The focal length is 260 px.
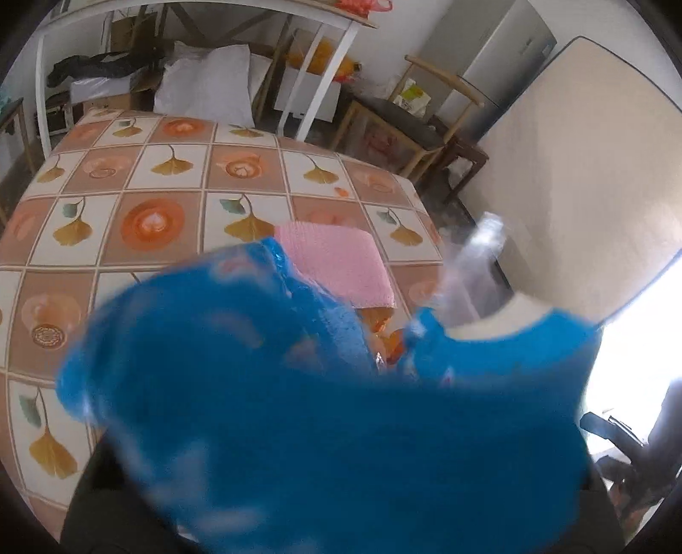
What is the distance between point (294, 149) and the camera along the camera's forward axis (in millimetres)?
362

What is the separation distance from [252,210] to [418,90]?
1809 mm

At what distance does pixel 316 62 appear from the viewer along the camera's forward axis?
1.314m

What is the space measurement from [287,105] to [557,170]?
1.566 metres

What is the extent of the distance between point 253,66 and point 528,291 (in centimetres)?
190.1

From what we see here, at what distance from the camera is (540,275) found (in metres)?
1.190

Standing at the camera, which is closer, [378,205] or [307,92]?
[378,205]

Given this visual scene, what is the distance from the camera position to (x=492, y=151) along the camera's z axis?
4.785 feet

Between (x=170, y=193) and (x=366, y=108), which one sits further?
(x=366, y=108)

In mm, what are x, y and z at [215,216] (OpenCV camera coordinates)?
(-127, -55, 239)

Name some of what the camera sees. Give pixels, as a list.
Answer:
- blue plastic bag (320, 405)

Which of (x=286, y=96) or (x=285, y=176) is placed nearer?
(x=285, y=176)

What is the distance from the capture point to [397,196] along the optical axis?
40.0 cm

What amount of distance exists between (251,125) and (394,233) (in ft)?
3.905

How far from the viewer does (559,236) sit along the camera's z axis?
108.7cm

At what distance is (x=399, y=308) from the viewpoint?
10.56 inches

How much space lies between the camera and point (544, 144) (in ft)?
3.673

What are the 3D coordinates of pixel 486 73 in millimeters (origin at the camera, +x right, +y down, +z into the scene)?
(960, -1323, 1173)
